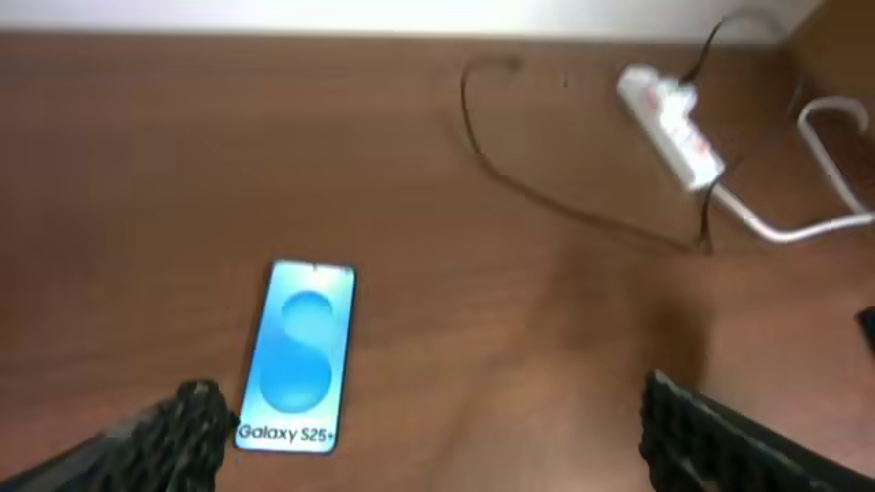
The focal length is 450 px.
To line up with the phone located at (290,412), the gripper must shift left.
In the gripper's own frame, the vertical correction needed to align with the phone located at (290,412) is 191 millimetres down.
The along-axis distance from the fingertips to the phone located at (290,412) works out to 178 millimetres.
